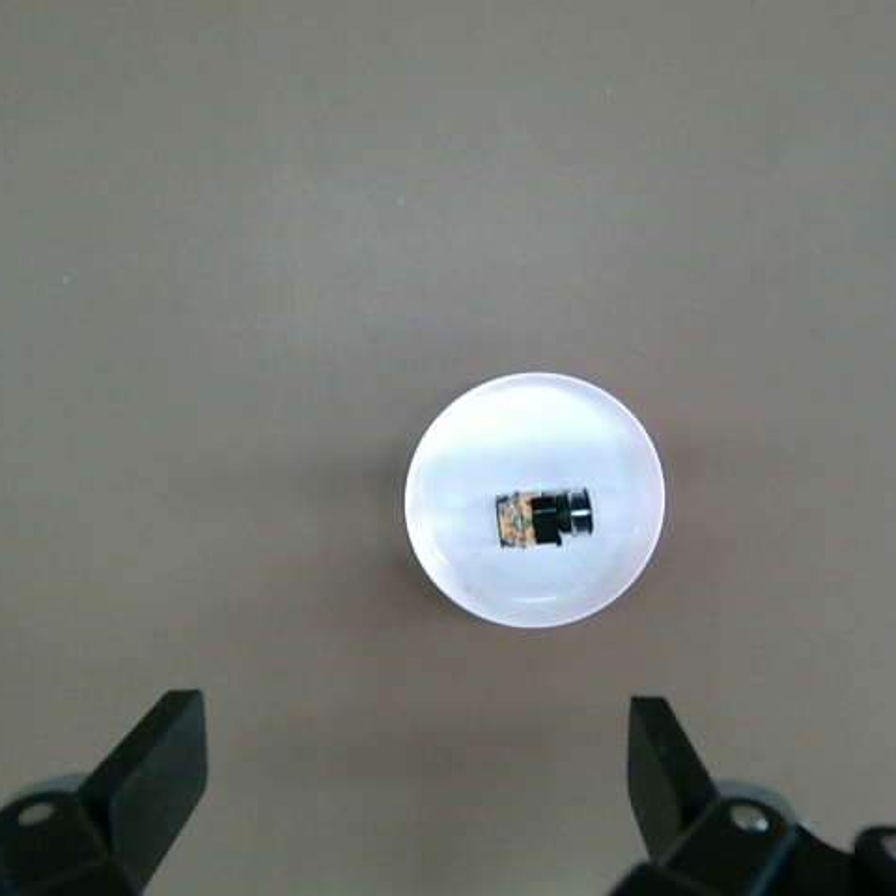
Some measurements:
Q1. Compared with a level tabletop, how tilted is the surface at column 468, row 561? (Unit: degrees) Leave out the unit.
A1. 6

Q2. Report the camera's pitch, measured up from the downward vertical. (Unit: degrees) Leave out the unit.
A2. 8

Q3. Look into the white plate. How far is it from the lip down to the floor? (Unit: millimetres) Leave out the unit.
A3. 14

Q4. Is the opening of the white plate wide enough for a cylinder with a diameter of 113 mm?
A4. yes

